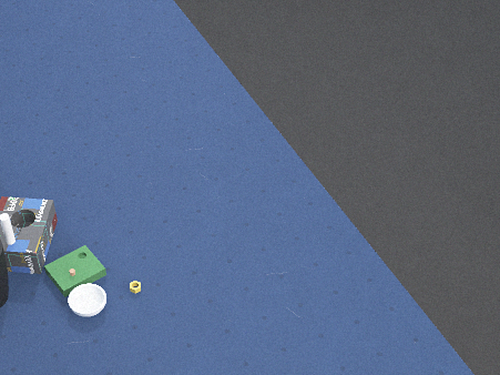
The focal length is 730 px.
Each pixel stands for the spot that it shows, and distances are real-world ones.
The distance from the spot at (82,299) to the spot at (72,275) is 4 centimeters.
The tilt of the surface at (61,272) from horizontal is 0°.
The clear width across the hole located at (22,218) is 4 centimeters.
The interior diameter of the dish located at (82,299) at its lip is 5 centimeters.
